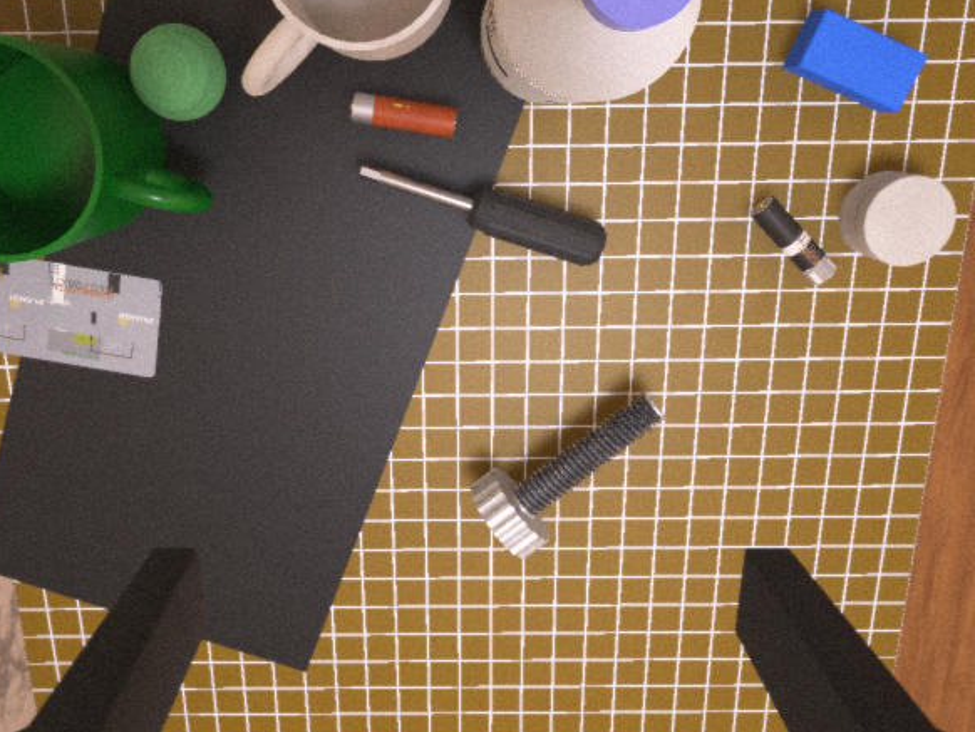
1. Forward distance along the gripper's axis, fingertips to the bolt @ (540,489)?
0.26 meters ahead.
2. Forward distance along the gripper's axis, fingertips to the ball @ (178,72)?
0.25 meters ahead.
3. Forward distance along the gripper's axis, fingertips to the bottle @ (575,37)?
0.12 meters ahead.
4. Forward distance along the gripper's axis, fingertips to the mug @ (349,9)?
0.29 meters ahead.
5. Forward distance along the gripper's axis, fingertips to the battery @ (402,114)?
0.28 meters ahead.
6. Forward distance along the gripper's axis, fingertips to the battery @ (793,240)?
0.28 meters ahead.
